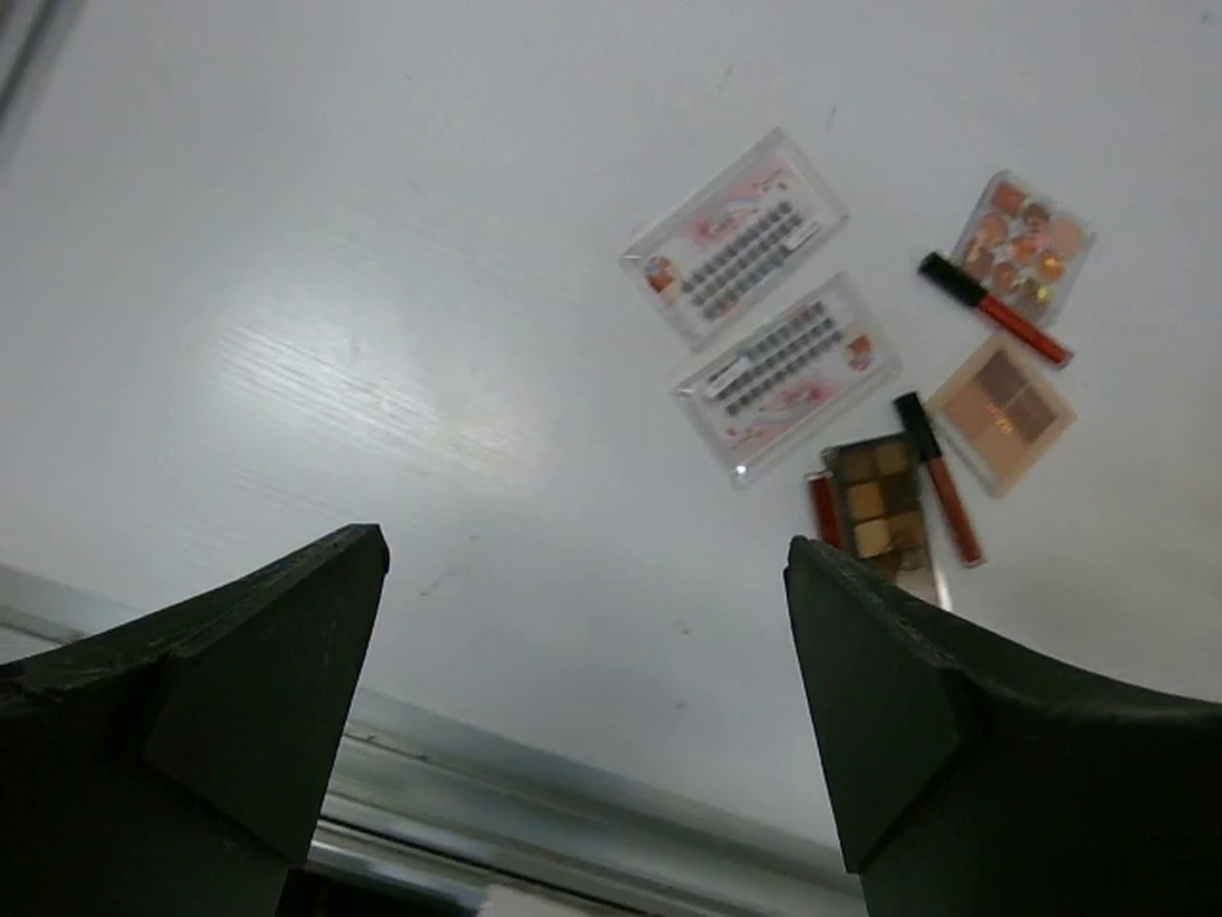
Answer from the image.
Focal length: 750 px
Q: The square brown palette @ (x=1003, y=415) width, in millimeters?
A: about 70 mm
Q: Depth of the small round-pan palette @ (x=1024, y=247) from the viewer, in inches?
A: about 17.1 in
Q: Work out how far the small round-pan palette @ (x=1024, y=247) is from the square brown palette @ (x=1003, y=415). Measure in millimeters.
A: about 100 mm
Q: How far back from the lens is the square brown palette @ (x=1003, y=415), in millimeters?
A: about 428 mm
